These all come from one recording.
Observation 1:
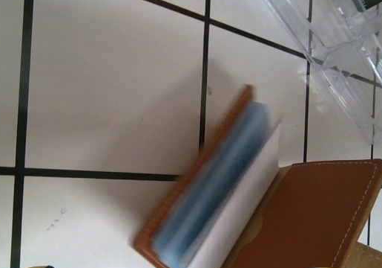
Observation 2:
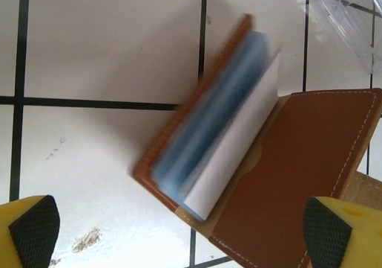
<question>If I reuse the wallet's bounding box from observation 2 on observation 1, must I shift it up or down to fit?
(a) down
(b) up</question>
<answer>(a)</answer>
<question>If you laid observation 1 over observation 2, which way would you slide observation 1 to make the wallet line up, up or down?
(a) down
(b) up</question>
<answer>(b)</answer>
